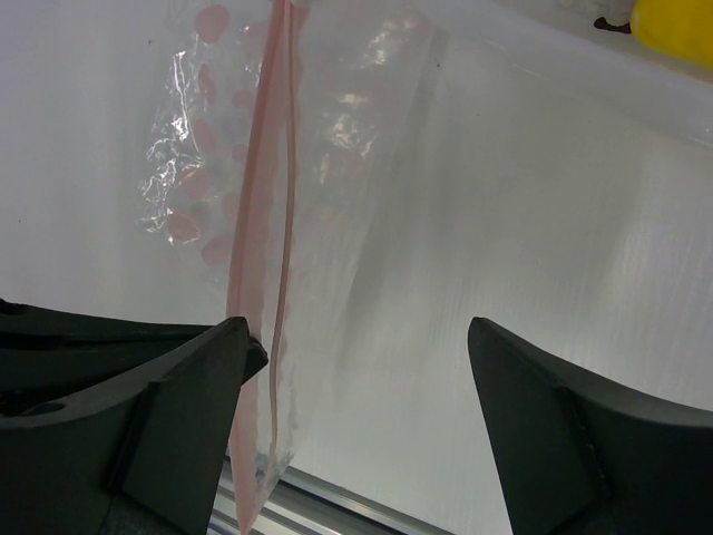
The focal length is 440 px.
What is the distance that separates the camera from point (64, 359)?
11.9 cm

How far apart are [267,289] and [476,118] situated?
0.197 meters

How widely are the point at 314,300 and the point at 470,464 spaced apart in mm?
159

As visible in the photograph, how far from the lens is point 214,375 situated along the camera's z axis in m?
0.118

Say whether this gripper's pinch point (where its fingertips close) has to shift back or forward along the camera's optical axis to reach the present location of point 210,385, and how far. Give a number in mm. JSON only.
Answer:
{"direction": "back", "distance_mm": 35}

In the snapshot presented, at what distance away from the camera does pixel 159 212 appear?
385mm

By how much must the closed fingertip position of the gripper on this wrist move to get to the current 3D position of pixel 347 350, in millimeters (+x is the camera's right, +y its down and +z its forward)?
(-9, 39, 175)

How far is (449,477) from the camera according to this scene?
30.5 cm

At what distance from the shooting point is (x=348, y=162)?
0.974ft

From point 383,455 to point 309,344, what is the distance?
0.100m

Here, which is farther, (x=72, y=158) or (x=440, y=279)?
(x=72, y=158)

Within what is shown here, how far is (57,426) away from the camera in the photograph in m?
0.060

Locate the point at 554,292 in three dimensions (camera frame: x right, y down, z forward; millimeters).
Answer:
(113, 12, 254)

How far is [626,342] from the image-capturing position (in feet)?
0.795

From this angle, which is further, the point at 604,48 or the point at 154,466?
the point at 604,48

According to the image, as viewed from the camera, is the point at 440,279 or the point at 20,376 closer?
the point at 20,376

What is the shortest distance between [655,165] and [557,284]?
0.079 meters

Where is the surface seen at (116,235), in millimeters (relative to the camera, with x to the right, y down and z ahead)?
(-235, -35, 417)

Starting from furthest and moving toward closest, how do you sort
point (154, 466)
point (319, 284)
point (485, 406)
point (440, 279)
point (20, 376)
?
1. point (319, 284)
2. point (440, 279)
3. point (485, 406)
4. point (20, 376)
5. point (154, 466)

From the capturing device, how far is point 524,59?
9.43 inches

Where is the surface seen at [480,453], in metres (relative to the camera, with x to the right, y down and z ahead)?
(0.081, 0.122, 0.292)

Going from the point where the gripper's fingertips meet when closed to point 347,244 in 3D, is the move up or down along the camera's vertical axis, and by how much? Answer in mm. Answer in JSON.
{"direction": "up", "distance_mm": 39}

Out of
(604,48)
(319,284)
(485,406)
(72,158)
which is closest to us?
(485,406)

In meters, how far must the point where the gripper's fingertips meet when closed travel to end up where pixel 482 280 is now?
0.145

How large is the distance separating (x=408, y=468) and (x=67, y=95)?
45.5 centimetres

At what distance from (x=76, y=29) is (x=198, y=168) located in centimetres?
18.9

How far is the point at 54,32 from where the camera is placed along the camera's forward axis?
40.6 centimetres
